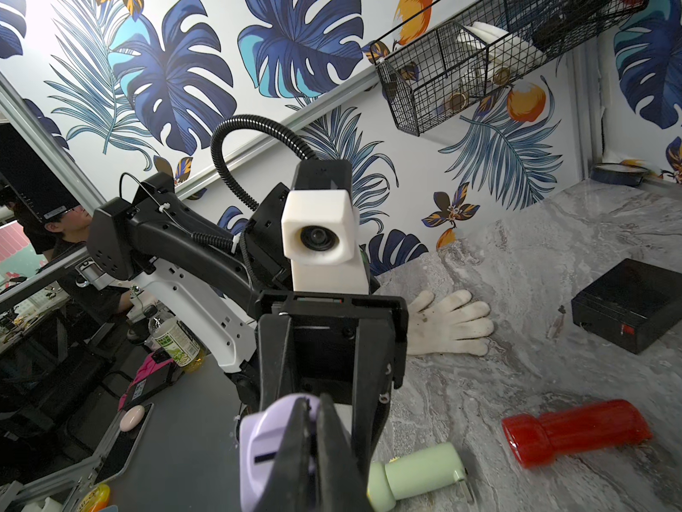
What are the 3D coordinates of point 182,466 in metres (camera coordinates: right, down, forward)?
(-0.298, 0.366, 0.517)

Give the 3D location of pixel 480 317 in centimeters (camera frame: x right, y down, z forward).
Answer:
(22.9, 9.4, 50.1)

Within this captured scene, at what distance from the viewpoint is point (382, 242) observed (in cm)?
76.9

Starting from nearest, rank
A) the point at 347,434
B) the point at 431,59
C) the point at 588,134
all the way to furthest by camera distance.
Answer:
the point at 347,434
the point at 431,59
the point at 588,134

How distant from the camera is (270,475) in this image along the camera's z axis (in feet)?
0.207

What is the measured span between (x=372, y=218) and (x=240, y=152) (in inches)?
13.56

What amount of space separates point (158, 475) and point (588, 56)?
1130 mm

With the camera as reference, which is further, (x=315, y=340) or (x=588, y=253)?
(x=588, y=253)

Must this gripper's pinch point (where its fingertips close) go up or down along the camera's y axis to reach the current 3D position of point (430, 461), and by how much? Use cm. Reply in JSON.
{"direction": "down", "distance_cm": 17.2}

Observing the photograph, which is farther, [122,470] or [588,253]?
[122,470]

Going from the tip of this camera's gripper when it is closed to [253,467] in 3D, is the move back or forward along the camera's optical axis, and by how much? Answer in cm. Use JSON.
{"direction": "back", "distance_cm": 1.9}

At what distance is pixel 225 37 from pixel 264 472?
65.7cm

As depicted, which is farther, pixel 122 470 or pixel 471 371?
pixel 122 470

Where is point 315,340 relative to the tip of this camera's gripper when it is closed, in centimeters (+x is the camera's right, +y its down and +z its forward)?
(-0.8, -0.2, 7.8)

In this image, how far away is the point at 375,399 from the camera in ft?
0.454

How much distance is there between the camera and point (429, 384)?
1.494 feet

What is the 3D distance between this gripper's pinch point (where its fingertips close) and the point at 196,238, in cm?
26.2

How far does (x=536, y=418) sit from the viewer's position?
0.336 meters

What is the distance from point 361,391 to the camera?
138mm

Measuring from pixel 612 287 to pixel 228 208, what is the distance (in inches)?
27.01

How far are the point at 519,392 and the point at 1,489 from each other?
1.138 metres

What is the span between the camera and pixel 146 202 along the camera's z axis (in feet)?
1.002

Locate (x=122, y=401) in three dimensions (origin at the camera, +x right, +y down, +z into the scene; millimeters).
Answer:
(-605, 373, 744)

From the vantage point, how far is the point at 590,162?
2.266 ft

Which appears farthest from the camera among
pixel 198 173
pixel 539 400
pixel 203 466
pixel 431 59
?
pixel 198 173

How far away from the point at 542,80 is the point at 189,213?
0.736 m

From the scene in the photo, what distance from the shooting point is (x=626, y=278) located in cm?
39.9
